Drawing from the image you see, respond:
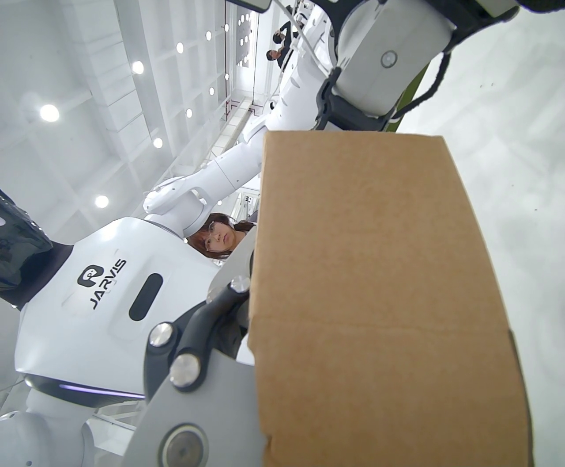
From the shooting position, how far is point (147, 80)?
4.175 meters

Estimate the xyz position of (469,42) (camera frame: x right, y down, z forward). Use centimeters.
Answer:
(33.3, -31.0, 31.1)

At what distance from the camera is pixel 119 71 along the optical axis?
12.053 feet

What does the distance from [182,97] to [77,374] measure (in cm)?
620.6

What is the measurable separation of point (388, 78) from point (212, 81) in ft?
23.572

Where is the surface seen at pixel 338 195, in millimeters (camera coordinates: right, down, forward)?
(22, -10, 74)

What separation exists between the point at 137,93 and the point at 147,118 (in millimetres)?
540

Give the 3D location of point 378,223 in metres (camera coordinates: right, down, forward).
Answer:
(0.033, 0.000, 0.067)

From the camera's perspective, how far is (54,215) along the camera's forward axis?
10.981ft

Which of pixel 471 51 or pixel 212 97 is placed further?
pixel 212 97

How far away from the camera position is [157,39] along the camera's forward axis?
3981mm

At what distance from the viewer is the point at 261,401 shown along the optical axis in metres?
0.049

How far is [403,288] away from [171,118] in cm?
610.0

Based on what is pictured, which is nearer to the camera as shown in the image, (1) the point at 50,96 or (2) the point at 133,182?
(1) the point at 50,96

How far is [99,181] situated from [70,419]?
482.1cm

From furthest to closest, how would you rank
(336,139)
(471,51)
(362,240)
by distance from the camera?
1. (471,51)
2. (336,139)
3. (362,240)

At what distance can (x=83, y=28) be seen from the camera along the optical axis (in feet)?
9.520

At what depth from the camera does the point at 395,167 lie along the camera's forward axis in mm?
79

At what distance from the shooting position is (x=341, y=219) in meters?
0.069

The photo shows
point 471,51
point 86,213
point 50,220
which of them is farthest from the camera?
point 86,213

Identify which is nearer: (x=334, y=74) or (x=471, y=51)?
(x=334, y=74)

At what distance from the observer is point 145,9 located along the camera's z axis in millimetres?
3530

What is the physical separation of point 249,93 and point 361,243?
763.4 centimetres
